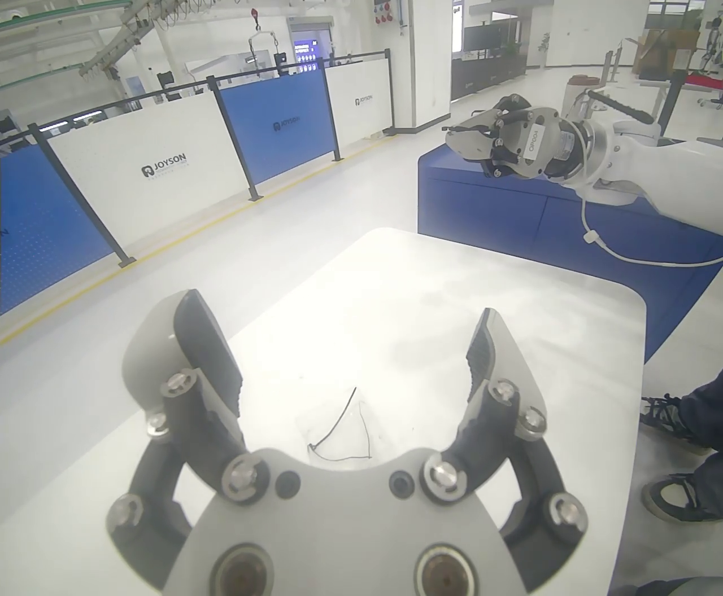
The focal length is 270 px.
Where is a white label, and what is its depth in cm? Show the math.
Location: (535, 131)
Edges: (529, 159), (539, 125)
Apparent span = sqrt((539 - 529)**2 + (159 - 125)**2) = 35 px
Physical span ~ 3.7 cm
Depth = focal length * physical span / apparent span = 270 * 3.7 / 35 = 28.5 cm
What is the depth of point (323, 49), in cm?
396.6
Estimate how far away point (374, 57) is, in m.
3.885
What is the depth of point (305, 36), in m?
3.823
